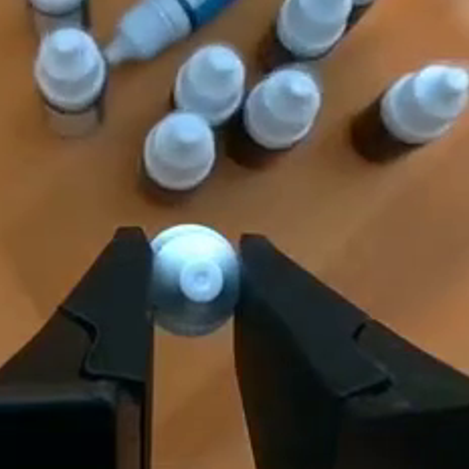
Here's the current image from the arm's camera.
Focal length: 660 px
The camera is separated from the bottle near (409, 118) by 171mm.
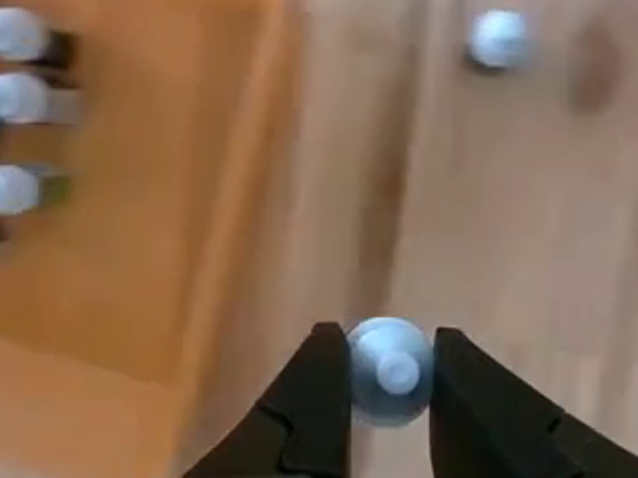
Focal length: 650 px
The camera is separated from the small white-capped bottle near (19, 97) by 219mm.
